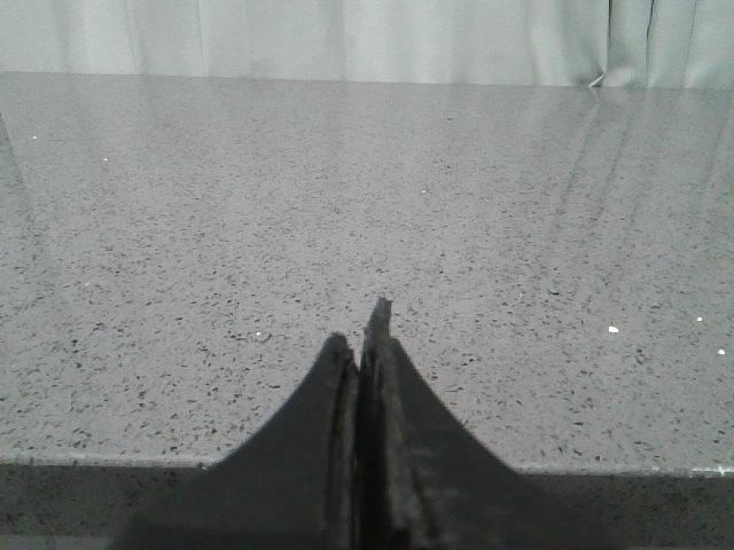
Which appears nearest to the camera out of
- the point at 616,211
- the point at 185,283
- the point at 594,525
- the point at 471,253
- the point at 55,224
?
the point at 594,525

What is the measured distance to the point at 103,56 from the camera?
74.7cm

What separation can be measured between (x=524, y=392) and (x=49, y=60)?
78.0cm

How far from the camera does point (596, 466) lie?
0.619 feet

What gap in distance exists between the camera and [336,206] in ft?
1.238

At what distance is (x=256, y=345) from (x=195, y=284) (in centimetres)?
6.3

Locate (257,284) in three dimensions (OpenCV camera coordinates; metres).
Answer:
(-0.056, 0.018, 0.286)

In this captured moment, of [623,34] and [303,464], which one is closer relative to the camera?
[303,464]

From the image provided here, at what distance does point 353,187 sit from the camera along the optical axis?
410 millimetres

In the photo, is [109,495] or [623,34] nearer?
[109,495]

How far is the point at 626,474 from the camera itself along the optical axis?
187 millimetres

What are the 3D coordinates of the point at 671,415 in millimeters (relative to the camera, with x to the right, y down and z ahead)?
(113, 62, 211)

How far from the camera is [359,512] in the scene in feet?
0.306

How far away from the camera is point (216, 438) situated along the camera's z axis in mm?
196

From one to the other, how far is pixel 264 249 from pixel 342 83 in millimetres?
475

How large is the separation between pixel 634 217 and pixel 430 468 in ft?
1.142

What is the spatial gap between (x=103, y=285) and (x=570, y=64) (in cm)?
66.7

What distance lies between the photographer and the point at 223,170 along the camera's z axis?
436 millimetres

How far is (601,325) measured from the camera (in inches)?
10.28

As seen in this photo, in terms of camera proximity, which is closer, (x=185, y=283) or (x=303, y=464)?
(x=303, y=464)

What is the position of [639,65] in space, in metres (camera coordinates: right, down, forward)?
(0.356, -0.241, 0.743)

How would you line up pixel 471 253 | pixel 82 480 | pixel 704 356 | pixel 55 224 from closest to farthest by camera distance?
pixel 82 480 → pixel 704 356 → pixel 471 253 → pixel 55 224

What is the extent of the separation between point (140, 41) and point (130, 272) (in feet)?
1.806
